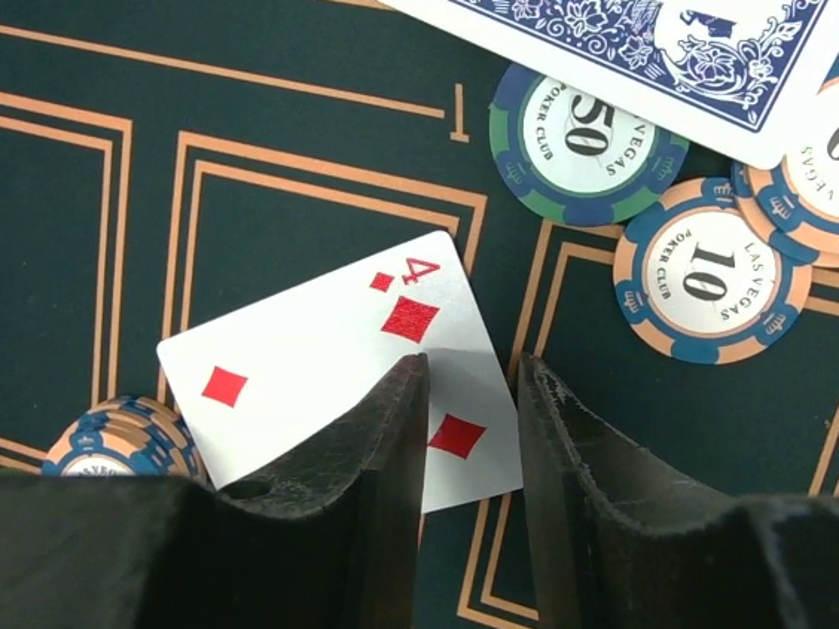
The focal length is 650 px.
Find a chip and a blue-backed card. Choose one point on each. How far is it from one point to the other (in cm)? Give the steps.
Chip: at (711, 290), depth ≈ 13.5 cm
Blue-backed card: at (716, 75), depth ≈ 11.9 cm
Gap across the image ≈ 4.0 cm
Depth gap = 13.5 - 11.9 = 1.6 cm
Straight-line distance = sqrt(gap across the image^2 + depth gap^2) = sqrt(4.0^2 + 1.6^2) = 4.3 cm
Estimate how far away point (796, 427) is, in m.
0.140
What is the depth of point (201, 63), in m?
0.152
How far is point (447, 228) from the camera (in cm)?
14.8
